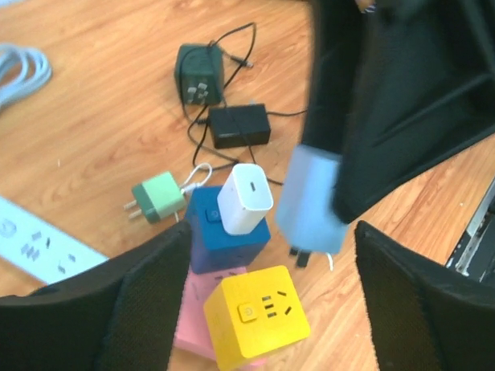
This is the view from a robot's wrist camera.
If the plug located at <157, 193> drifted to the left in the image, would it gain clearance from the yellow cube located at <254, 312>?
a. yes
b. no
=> a
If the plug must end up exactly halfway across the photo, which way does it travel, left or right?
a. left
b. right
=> b
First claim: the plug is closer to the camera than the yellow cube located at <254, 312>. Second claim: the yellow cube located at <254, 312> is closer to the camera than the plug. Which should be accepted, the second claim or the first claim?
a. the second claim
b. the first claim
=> a
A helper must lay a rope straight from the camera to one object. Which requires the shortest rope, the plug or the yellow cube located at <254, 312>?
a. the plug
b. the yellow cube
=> b
